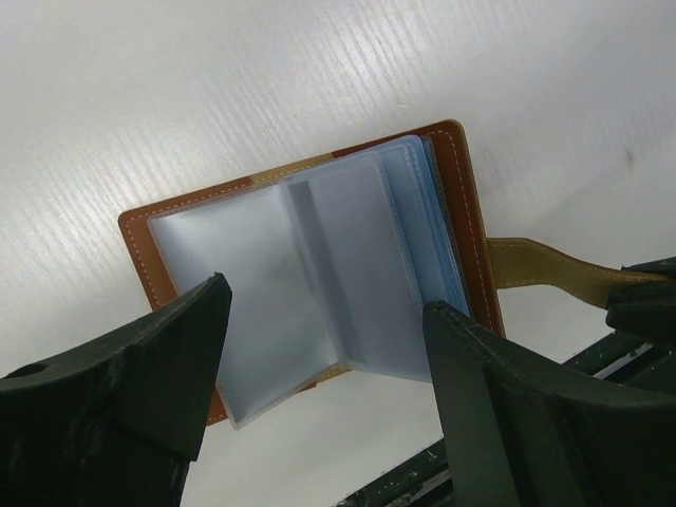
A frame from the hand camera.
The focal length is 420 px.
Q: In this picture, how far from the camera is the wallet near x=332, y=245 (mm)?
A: 165
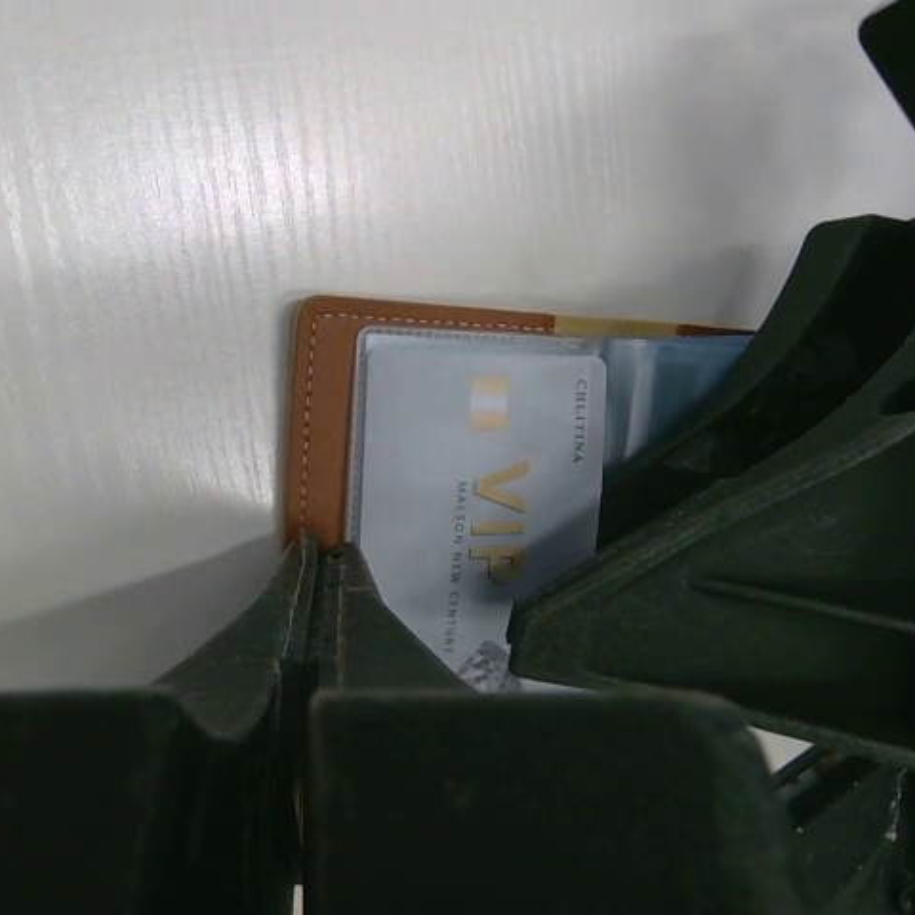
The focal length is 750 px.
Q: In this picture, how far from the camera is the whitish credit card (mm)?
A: 156
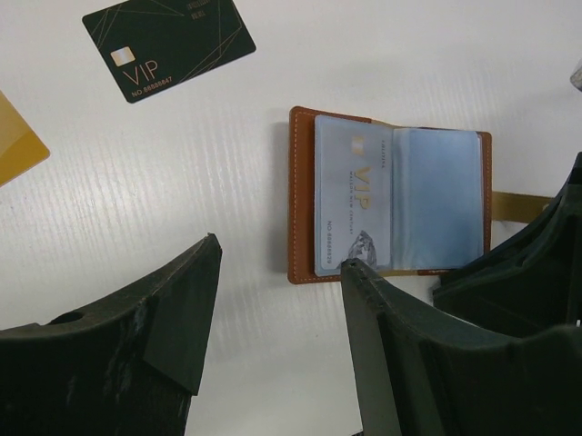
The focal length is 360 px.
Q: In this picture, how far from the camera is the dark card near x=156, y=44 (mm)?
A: 208
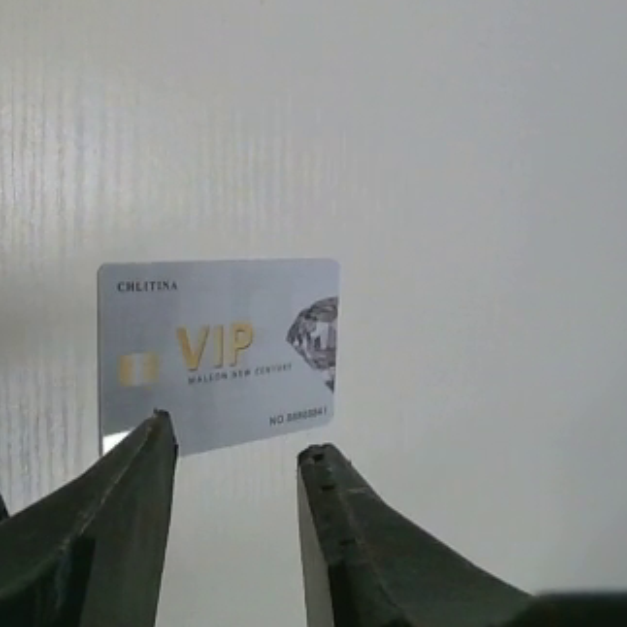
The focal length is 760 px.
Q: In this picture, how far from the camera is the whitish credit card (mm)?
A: 214
